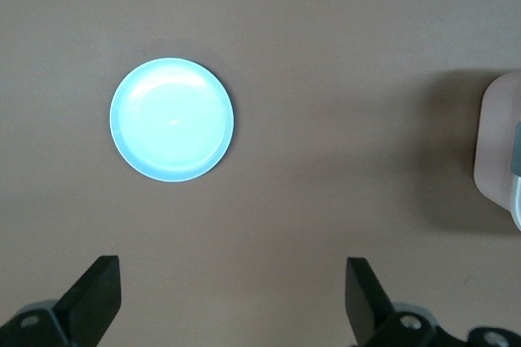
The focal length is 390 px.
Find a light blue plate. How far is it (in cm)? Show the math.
Pixel: (170, 107)
Opposite edges: (110, 120), (233, 120)
Size in the image = 233 - 110 = 123 px
Real size ≈ 18.6 cm
Distance = focal length × real size / size in the image = 390 × 18.6 / 123 = 59.0 cm
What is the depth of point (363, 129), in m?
0.592
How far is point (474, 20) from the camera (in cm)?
57.1
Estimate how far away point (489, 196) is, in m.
0.558
